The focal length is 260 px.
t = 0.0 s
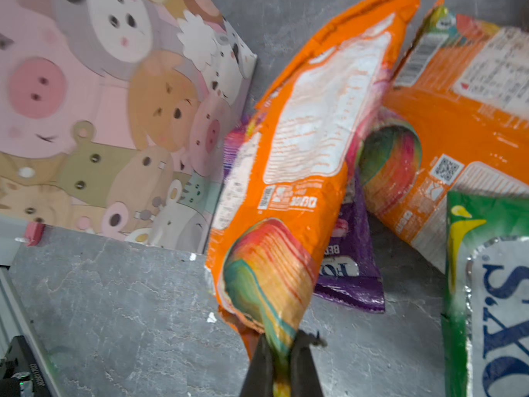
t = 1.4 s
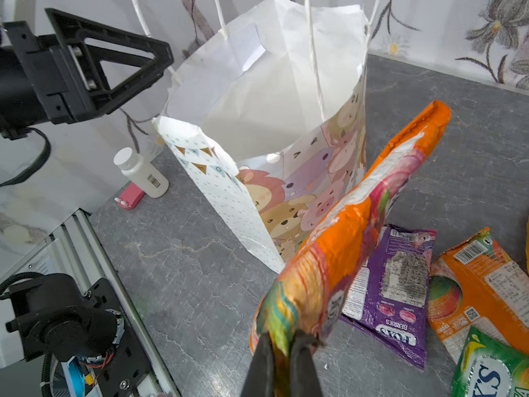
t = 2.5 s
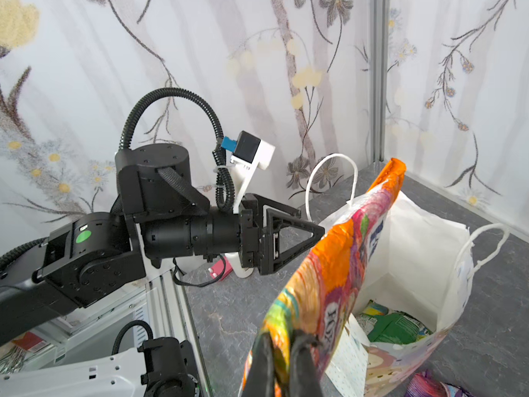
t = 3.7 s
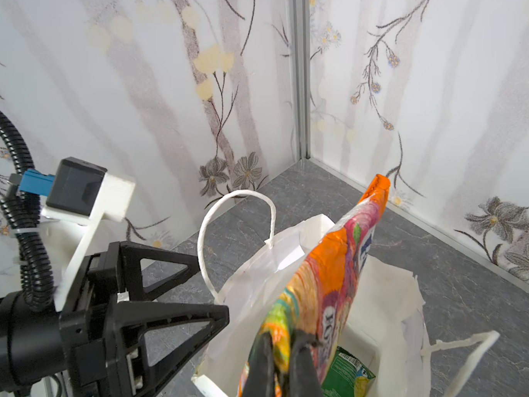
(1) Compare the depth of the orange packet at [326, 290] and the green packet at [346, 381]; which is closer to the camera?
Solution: orange packet
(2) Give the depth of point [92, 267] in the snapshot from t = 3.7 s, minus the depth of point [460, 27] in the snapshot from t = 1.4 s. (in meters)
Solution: -0.253
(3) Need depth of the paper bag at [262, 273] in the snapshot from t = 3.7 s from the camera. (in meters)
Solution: 0.307
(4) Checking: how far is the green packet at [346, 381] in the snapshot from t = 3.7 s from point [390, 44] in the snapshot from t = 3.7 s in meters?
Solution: 0.546
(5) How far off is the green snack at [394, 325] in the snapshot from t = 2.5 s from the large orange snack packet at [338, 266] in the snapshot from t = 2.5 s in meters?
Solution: 0.409
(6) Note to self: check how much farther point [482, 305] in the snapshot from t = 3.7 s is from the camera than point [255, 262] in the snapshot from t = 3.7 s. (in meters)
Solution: 0.160
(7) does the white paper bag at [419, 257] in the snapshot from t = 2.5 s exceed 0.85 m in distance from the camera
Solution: nope
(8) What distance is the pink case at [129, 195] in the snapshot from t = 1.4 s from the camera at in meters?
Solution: 0.596
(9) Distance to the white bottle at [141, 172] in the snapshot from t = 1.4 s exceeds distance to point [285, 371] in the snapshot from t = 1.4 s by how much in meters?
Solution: 0.446
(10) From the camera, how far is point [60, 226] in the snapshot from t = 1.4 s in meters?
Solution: 0.630
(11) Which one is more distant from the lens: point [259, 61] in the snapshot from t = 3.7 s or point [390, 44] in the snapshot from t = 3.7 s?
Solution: point [259, 61] in the snapshot from t = 3.7 s
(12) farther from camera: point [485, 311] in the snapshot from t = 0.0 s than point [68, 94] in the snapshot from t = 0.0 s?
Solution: nope
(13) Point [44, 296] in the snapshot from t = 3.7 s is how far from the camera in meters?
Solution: 0.181
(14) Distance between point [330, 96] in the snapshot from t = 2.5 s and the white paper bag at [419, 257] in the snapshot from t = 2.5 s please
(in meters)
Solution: 0.478
